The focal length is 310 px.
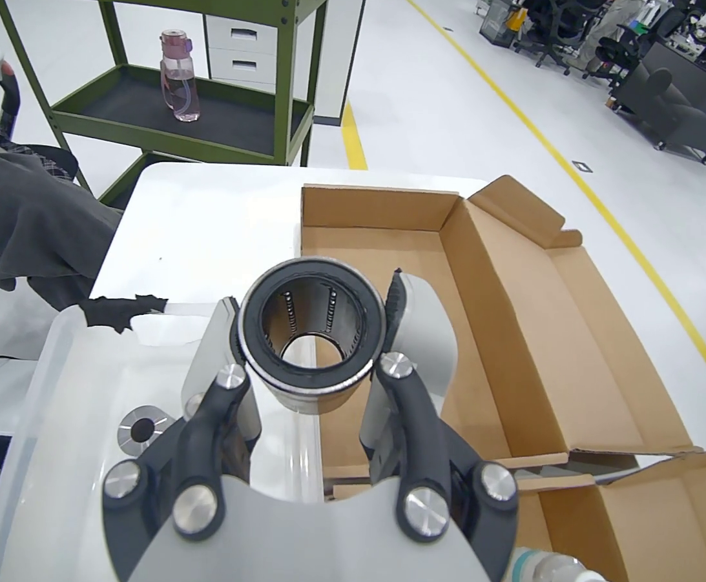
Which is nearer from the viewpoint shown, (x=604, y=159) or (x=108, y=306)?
(x=108, y=306)

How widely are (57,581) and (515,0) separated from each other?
5147 millimetres

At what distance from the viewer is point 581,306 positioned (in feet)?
1.53

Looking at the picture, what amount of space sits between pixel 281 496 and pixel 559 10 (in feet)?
14.41

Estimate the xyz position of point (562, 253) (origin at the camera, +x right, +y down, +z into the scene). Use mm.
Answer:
(337, -60, 519)

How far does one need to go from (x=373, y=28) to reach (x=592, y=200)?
8.763 feet

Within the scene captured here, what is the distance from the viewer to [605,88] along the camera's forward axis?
3491mm

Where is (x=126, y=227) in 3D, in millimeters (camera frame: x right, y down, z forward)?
(-308, -87, 388)

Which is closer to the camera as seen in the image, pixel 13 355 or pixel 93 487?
pixel 93 487

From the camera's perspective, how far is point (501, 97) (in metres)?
2.58

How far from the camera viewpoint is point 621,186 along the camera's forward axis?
82.17 inches

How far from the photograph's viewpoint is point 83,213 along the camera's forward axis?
0.43 metres

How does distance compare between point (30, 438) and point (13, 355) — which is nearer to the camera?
point (30, 438)

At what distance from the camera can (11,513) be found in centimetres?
14.7

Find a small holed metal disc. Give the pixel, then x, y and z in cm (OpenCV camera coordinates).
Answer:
[142,428], at (-16.6, 10.8, 22.2)

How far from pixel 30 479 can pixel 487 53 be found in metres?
4.34

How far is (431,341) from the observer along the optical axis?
101 mm

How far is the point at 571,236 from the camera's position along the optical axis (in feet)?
1.68

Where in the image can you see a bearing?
(309, 339)
